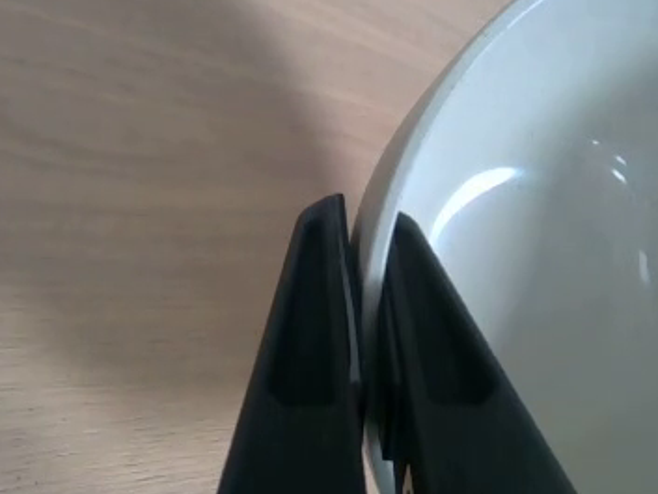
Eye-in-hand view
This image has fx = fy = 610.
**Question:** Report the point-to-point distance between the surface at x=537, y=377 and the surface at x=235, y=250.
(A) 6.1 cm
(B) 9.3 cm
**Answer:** B

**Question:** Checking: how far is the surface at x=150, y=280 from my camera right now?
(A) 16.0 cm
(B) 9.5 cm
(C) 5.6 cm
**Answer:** A

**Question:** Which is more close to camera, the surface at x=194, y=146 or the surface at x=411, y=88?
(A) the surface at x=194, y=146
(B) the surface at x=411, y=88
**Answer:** A

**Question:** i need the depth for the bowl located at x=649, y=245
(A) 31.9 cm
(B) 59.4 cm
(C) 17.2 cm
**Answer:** C

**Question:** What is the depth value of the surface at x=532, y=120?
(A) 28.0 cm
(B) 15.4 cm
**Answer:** B

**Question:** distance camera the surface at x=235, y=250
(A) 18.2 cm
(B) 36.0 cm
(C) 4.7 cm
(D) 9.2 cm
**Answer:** A

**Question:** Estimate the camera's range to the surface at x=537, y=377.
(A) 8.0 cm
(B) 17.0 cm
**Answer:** B

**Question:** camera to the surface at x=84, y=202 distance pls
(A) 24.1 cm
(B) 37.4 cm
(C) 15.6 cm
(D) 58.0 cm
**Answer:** C

